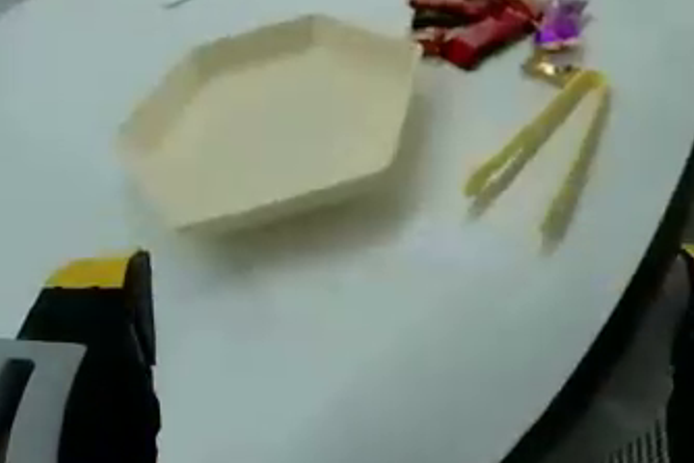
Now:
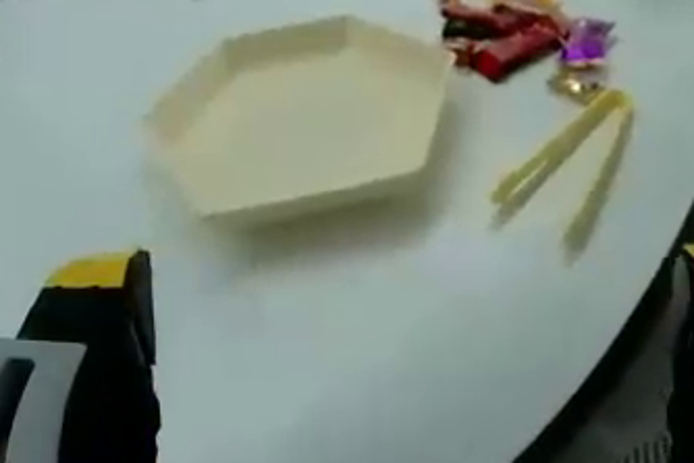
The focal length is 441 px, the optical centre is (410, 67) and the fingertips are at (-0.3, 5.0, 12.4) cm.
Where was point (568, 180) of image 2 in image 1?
[544, 166]
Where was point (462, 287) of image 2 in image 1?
[439, 284]
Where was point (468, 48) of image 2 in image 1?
[438, 38]
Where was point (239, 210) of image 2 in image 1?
[217, 218]
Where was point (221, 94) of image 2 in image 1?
[196, 99]
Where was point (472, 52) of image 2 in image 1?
[442, 42]
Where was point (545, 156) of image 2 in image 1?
[520, 144]
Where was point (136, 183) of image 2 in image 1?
[116, 195]
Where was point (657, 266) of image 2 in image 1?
[646, 246]
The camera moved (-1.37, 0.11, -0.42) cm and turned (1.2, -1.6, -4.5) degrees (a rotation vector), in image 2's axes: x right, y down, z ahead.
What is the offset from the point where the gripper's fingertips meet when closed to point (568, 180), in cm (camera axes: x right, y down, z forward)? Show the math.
Match in image 1: (544, 166)
Lens distortion: too large to triangulate
Depth by eye ≈ 24.8 cm
Right of the camera ≈ 9.5 cm
Down from the camera ≈ 6.8 cm
Offset = (right, down, depth) − fingertips = (9.5, 6.8, 24.8) − (-0.3, 5.0, 12.4) = (9.8, 1.8, 12.4) cm
If I closed now, would that point be between the fingertips? no
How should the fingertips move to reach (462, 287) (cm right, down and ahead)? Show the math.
Match in image 1: (439, 284)
Lens distortion: too large to triangulate
Depth by eye ≈ 19.3 cm
Right of the camera ≈ 2.5 cm
Down from the camera ≈ 10.6 cm
Offset = (right, down, depth) − fingertips = (2.5, 10.6, 19.3) − (-0.3, 5.0, 12.4) = (2.8, 5.6, 6.9) cm
If I closed now, would that point be between the fingertips? no
